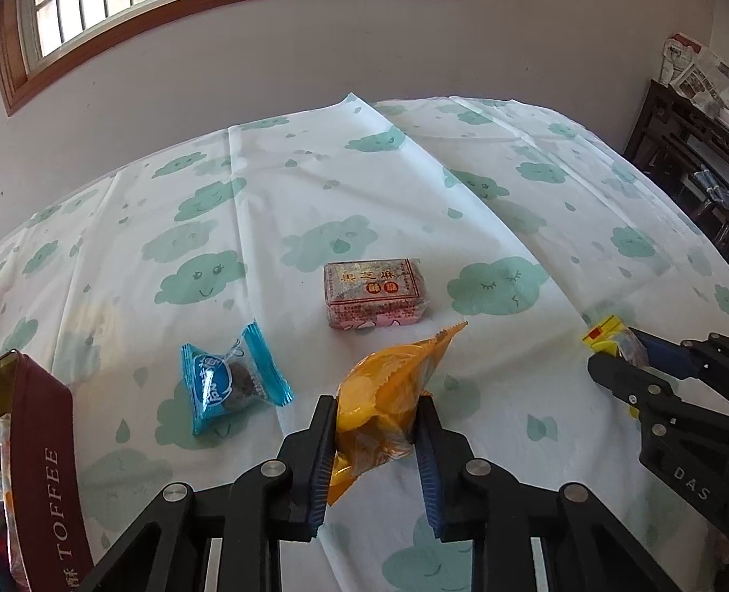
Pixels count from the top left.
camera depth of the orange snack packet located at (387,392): 10 centimetres.
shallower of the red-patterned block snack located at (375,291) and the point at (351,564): The point at (351,564).
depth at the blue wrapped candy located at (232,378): 13 centimetres.
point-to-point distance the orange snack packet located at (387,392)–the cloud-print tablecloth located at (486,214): 18 centimetres.
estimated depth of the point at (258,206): 25 centimetres.
